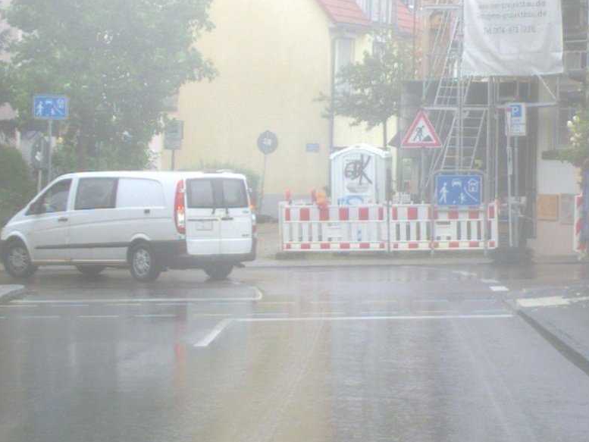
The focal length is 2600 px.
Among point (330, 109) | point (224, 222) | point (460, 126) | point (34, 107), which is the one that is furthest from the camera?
point (330, 109)

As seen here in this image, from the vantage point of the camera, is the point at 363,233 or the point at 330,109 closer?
the point at 363,233

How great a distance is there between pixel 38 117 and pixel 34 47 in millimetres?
8121

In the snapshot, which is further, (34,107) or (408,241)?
(34,107)

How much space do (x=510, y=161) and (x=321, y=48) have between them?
26.2 metres

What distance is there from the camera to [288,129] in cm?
7045

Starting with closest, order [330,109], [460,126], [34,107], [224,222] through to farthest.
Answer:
[224,222]
[460,126]
[34,107]
[330,109]

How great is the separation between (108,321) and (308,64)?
32.9 meters

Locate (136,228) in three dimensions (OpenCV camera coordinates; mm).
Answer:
(-2702, 127, 44480)

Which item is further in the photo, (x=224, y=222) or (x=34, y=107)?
(x=34, y=107)

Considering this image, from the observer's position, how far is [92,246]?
45.4 meters

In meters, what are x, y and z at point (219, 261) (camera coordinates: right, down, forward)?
(-1.25, 0.67, 43.63)

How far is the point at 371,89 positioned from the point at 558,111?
28066 millimetres

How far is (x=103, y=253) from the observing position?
148 ft

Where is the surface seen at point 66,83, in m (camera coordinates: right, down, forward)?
(-4.77, -2.88, 54.81)

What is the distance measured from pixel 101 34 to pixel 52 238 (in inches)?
395

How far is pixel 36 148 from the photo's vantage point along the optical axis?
6157cm

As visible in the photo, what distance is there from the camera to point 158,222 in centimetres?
4398

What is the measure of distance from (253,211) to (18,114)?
50.5 feet

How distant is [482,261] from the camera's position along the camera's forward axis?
50872mm

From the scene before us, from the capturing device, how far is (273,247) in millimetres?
43948

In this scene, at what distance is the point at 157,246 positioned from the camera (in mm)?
44104

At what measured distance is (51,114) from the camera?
54.4 m
